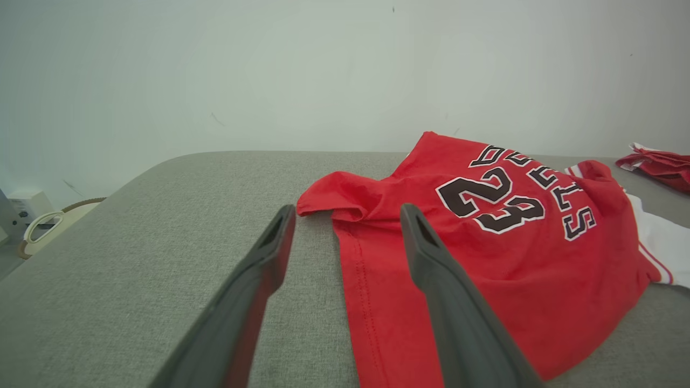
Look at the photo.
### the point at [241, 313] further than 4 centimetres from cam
Yes

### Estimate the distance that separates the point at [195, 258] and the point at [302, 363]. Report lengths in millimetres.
~132 millimetres

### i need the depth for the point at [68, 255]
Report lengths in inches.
~9.4 inches

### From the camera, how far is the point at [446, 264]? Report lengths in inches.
~2.8 inches

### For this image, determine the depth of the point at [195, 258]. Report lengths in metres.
~0.228 metres

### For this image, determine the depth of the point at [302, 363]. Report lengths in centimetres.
~16.1 centimetres

